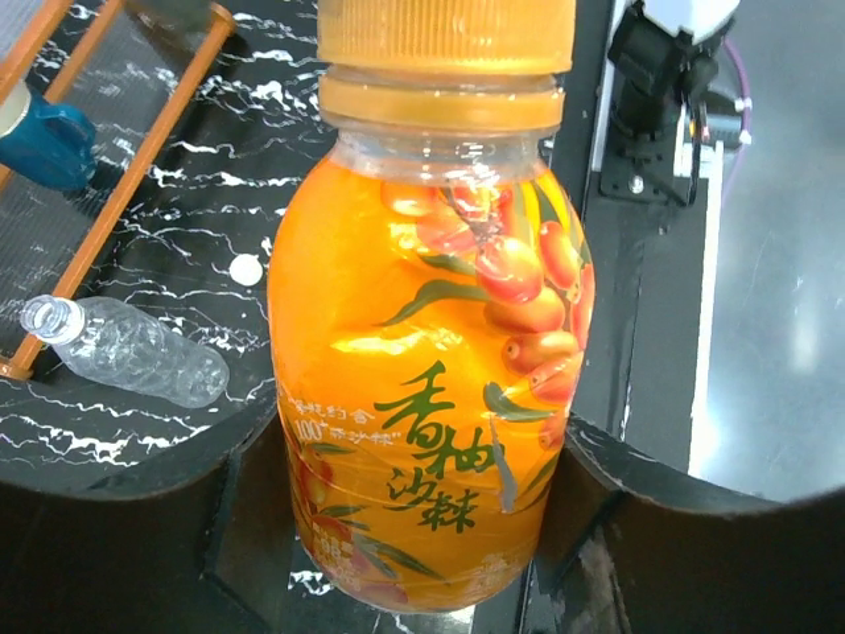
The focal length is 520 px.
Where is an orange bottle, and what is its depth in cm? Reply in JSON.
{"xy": [423, 332], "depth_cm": 8.0}
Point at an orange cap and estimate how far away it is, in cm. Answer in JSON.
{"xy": [448, 32], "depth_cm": 6.7}
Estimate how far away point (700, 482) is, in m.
0.076
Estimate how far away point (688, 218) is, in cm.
51.3
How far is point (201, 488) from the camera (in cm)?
7.3
